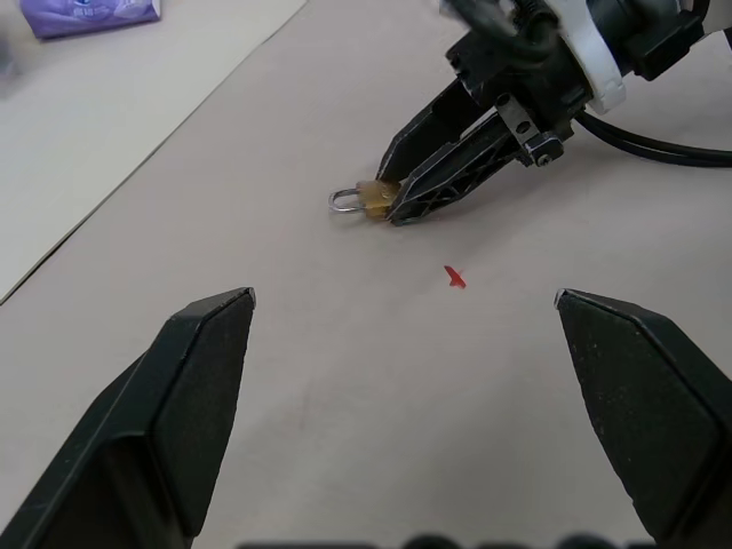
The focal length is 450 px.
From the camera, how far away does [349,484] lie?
0.505 feet

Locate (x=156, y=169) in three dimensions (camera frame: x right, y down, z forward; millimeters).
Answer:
(-131, -67, 280)

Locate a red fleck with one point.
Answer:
(456, 278)

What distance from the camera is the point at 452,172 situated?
0.677 ft

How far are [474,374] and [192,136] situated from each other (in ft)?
0.793

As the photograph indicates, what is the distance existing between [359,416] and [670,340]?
12.0cm

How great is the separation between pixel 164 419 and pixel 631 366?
0.244 feet

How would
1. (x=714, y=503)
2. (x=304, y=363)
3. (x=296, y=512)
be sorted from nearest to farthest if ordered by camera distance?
(x=714, y=503) → (x=296, y=512) → (x=304, y=363)

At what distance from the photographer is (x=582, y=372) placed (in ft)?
0.307

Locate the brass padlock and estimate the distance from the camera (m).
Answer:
[374,198], 0.235 m

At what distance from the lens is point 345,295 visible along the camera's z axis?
208 millimetres

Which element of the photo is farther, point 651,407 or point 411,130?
point 411,130

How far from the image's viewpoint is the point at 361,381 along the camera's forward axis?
7.13 inches

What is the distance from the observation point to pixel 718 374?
0.065 meters

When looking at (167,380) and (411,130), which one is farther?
(411,130)

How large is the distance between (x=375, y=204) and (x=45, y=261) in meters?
0.180

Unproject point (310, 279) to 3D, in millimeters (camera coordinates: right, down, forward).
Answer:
(-26, 2, 214)

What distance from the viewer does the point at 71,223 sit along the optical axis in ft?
0.829

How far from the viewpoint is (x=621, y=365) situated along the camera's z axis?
79 millimetres
